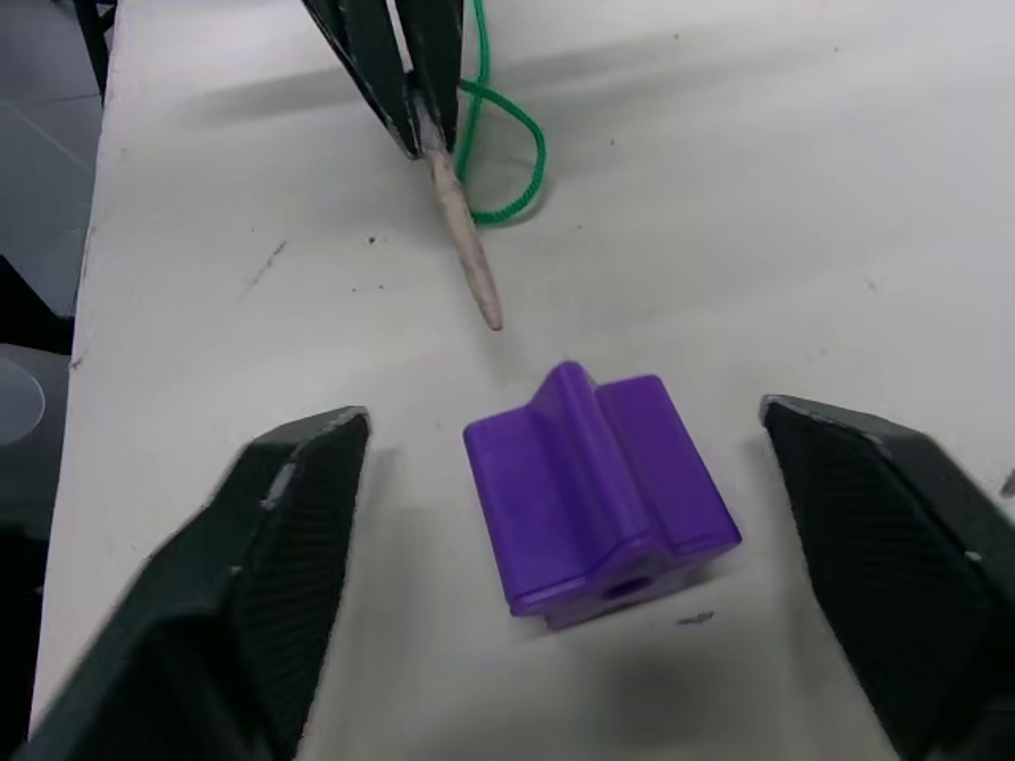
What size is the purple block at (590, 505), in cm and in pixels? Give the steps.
Real size ≈ 3.4 cm
Endpoints: (535, 397), (640, 602)
Apparent size = √((640 − 535)² + (602 − 397)²) = 230 px
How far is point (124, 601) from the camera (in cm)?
6.0
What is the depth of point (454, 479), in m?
0.108
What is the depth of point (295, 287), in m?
0.136
